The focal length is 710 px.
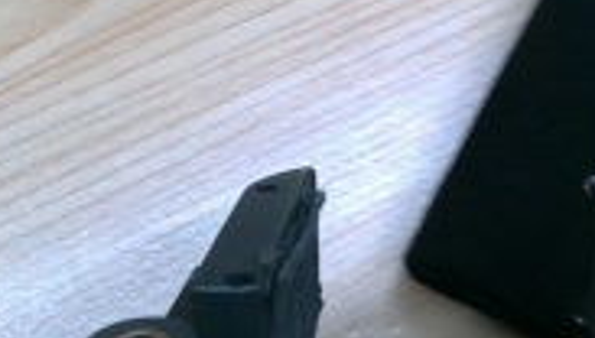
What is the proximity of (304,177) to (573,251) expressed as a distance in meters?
0.05

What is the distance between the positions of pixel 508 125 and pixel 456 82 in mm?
22

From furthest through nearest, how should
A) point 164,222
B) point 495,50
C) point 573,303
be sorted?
point 495,50, point 164,222, point 573,303

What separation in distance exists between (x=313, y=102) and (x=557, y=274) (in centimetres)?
5.9

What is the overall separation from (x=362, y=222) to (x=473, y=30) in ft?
0.18

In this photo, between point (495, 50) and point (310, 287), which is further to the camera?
point (495, 50)

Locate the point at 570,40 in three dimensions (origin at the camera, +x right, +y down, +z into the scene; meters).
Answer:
(0.057, -0.027, 0.143)

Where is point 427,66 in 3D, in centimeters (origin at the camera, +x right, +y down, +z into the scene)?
(2.8, -2.2, 14.8)

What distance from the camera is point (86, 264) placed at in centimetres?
12.3

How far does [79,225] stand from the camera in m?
0.13

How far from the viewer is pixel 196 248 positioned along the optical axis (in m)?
0.13

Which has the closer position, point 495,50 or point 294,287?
point 294,287

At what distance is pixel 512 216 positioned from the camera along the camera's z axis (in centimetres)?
11.4

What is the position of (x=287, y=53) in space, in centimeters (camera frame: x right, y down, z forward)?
(-0.2, -2.3, 14.6)

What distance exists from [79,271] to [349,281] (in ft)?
0.15

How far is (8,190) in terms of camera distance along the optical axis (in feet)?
0.42

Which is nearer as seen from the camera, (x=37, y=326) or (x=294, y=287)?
(x=294, y=287)

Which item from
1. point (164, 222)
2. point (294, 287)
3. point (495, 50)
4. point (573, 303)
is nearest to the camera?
point (294, 287)

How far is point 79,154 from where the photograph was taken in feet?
0.43

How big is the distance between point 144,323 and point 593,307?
59mm

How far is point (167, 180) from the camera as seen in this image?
0.431ft

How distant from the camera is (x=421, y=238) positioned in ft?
0.41

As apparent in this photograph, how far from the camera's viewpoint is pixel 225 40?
147 mm
